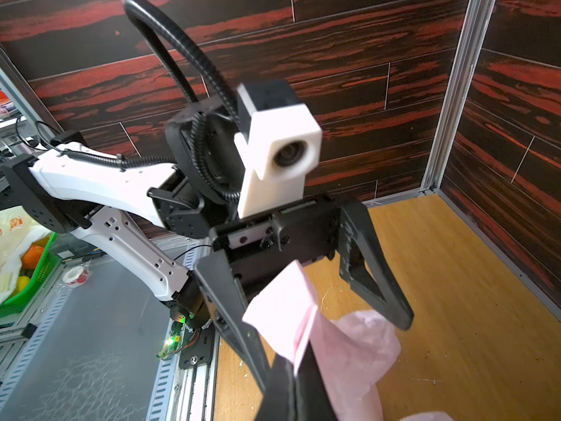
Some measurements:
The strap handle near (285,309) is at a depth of 9 cm.
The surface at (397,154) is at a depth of 74 cm.
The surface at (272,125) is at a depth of 11 cm.
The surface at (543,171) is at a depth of 44 cm.
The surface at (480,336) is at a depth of 45 cm.
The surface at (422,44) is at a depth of 55 cm.
